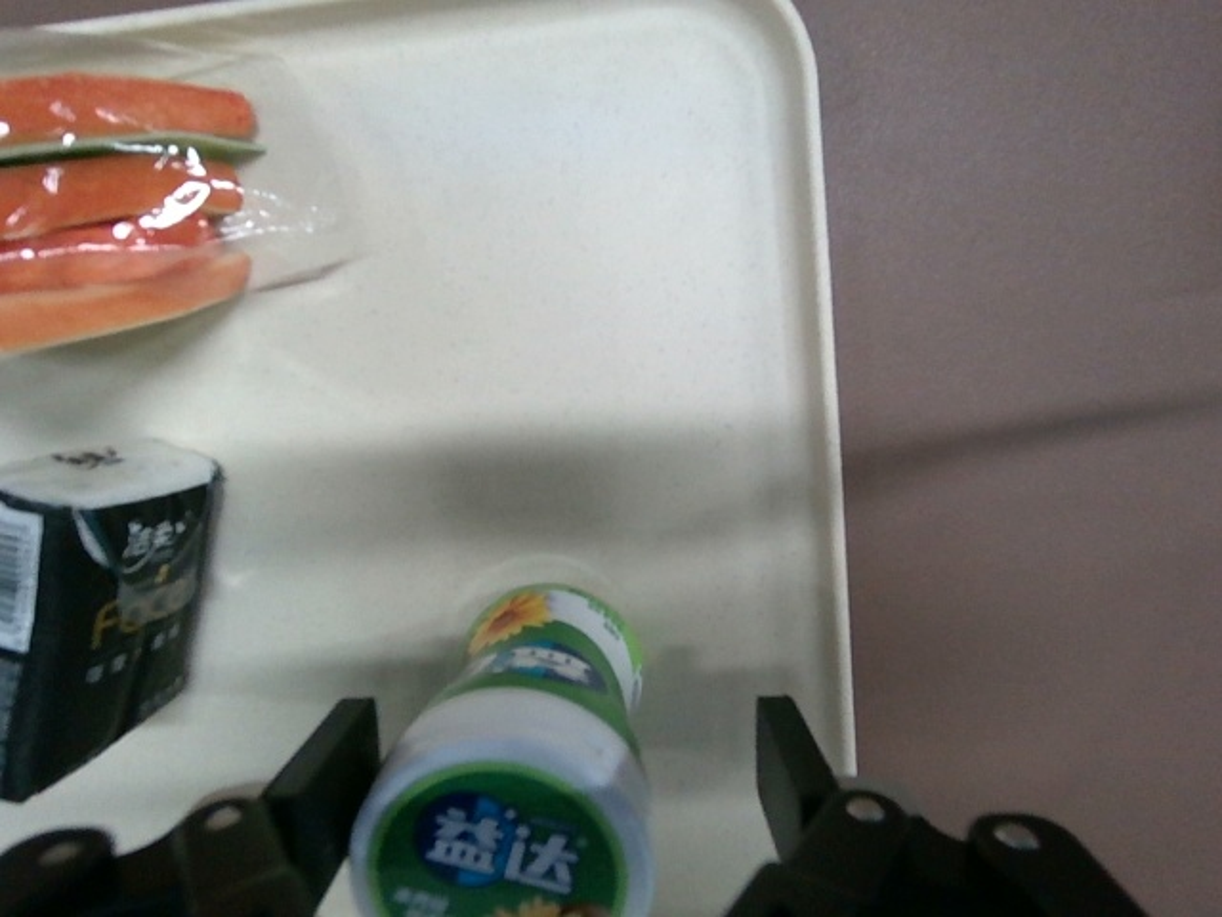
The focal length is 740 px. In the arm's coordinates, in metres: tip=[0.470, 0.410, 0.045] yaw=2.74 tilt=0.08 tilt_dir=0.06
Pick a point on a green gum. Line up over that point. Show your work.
Green gum: pixel (520, 782)
Where the gripper would land: (573, 712)
Offset right in the image ≈ -0.003 m
Offset up in the image ≈ 0.005 m, ignoring height (the point only appears below the landing spot because of the viewpoint)
Image right, in the arm's axes = (cos(yaw), sin(yaw)) = (cos(2.74), sin(2.74)) = (-0.920, 0.391)
Image up, in the arm's axes = (-sin(yaw), cos(yaw)) = (-0.391, -0.920)
Move = offset right * image right + offset up * image up = -0.003 * (-0.920, 0.391) + 0.005 * (-0.391, -0.920) = (0.001, -0.006) m
Goal = tip + move = (0.470, 0.410) + (0.001, -0.006) = (0.471, 0.404) m
Length of the move = sqrt(0.001^2 + (-0.006)^2) = 0.006 m
Lined up before the move (within 0.02 m)? 0.006 < 0.02, so yes
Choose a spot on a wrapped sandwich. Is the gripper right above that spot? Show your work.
Wrapped sandwich: pixel (125, 201)
Where the gripper would land: (573, 712)
Offset right in the image ≈ -0.093 m
Offset up in the image ≈ 0.108 m
Image right, in the arm's axes = (cos(yaw), sin(yaw)) = (cos(2.74), sin(2.74)) = (-0.920, 0.391)
Image up, in the arm's axes = (-sin(yaw), cos(yaw)) = (-0.391, -0.920)
Move = offset right * image right + offset up * image up = -0.093 * (-0.920, 0.391) + 0.108 * (-0.391, -0.920) = (0.043, -0.136) m
Goal = tip + move = (0.470, 0.410) + (0.043, -0.136) = (0.513, 0.274) m
Length of the move = sqrt(0.043^2 + (-0.136)^2) = 0.143 m
Lined up (within 0.02 m)? 0.143 >= 0.02, so no
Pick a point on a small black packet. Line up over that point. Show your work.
Small black packet: pixel (94, 610)
Where the gripper would land: (573, 712)
Offset right in the image ≈ -0.109 m
Offset up in the image ≈ 0.019 m
Image right, in the arm's axes = (cos(yaw), sin(yaw)) = (cos(2.74), sin(2.74)) = (-0.920, 0.391)
Image up, in the arm's axes = (-sin(yaw), cos(yaw)) = (-0.391, -0.920)
Move = offset right * image right + offset up * image up = -0.109 * (-0.920, 0.391) + 0.019 * (-0.391, -0.920) = (0.093, -0.060) m
Goal = tip + move = (0.470, 0.410) + (0.093, -0.060) = (0.563, 0.350) m
Length of the move = sqrt(0.093^2 + (-0.060)^2) = 0.111 m
Lined up before the move (within 0.02 m)? 0.111 >= 0.02, so no
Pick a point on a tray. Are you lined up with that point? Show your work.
Tray: pixel (632, 287)
Where the gripper would land: (573, 712)
Offset right in the image ≈ 0.011 m
Offset up in the image ≈ 0.091 m
Image right, in the arm's axes = (cos(yaw), sin(yaw)) = (cos(2.74), sin(2.74)) = (-0.920, 0.391)
Image up, in the arm's axes = (-sin(yaw), cos(yaw)) = (-0.391, -0.920)
Move = offset right * image right + offset up * image up = 0.011 * (-0.920, 0.391) + 0.091 * (-0.391, -0.920) = (-0.046, -0.079) m
Goal = tip + move = (0.470, 0.410) + (-0.046, -0.079) = (0.424, 0.331) m
Length of the move = sqrt((-0.046)^2 + (-0.079)^2) = 0.091 m
Lined up (within 0.02 m)? 0.091 >= 0.02, so no
